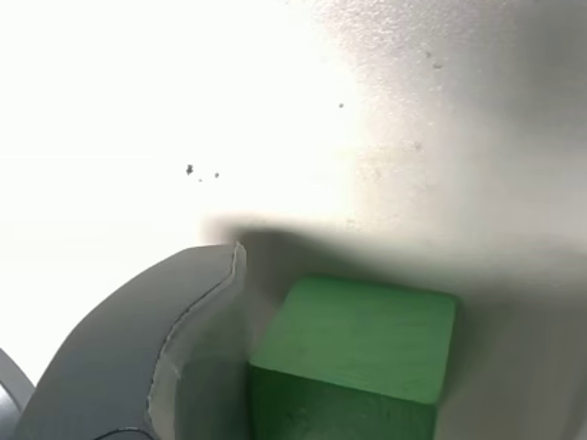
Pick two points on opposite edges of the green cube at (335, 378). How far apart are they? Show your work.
Actual span: about 3.8 cm
Endpoints: (250, 368), (440, 392)
Span in pixels = sqrt((440 - 250)^2 + (392 - 368)^2) = 192 px
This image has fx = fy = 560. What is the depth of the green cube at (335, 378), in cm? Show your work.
Depth = focal length * actual span / span in pixels = 560 * 3.8 / 192 = 11.1 cm
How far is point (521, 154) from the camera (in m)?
0.11
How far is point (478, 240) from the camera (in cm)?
12.4
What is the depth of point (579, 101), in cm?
10.3
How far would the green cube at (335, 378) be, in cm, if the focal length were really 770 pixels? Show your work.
Depth = focal length * actual span / span in pixels = 770 * 3.8 / 192 = 15.2 cm
